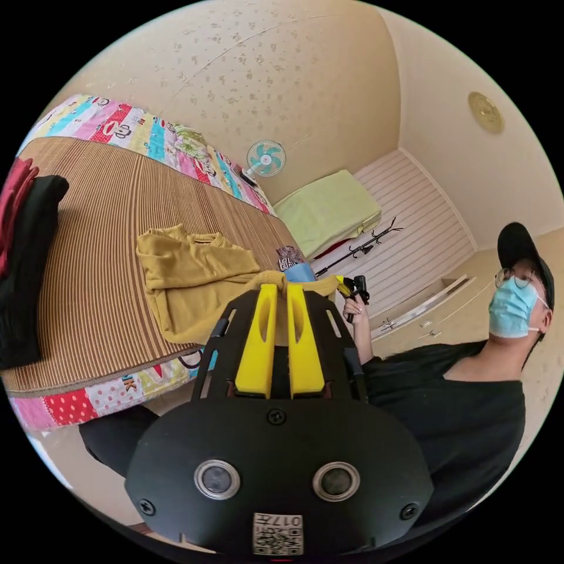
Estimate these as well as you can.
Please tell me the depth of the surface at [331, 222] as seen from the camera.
2.47 meters
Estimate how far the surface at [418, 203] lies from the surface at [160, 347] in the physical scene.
3.70 meters
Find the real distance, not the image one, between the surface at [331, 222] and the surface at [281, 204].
0.90 meters
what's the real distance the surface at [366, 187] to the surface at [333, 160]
0.89 meters
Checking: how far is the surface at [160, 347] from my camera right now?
0.32 meters
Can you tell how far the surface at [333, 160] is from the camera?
2.15 meters
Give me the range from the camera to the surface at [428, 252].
2.18 meters
